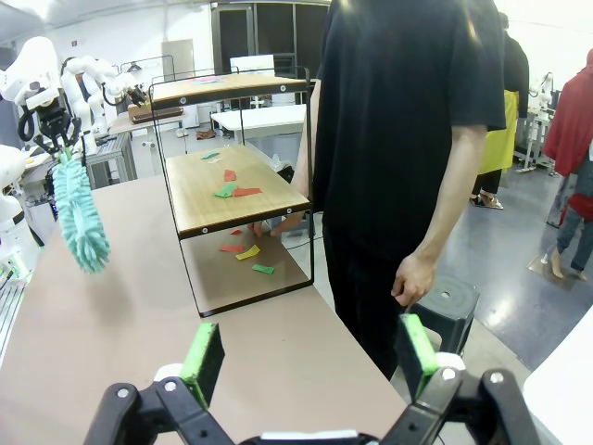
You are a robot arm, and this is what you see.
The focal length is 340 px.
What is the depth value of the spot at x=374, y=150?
0.615 m
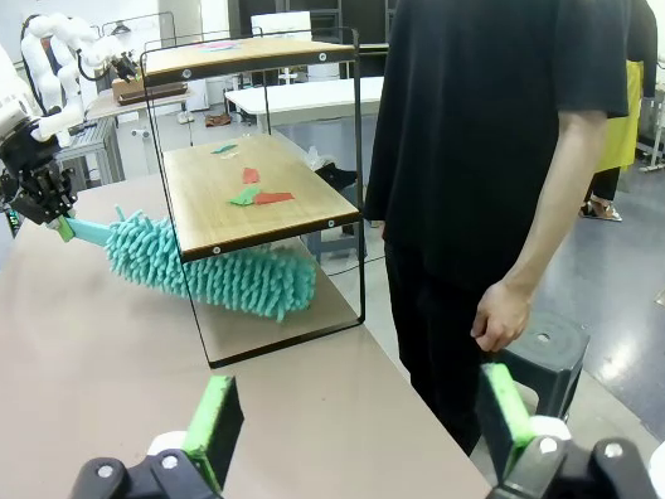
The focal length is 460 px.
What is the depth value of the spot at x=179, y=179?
0.637 m
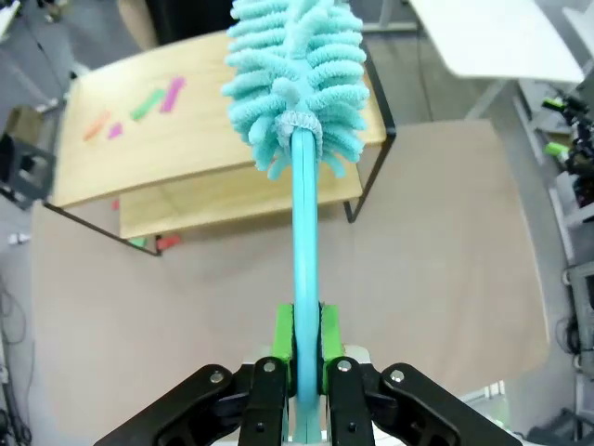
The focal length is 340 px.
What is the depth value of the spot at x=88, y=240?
0.670 m
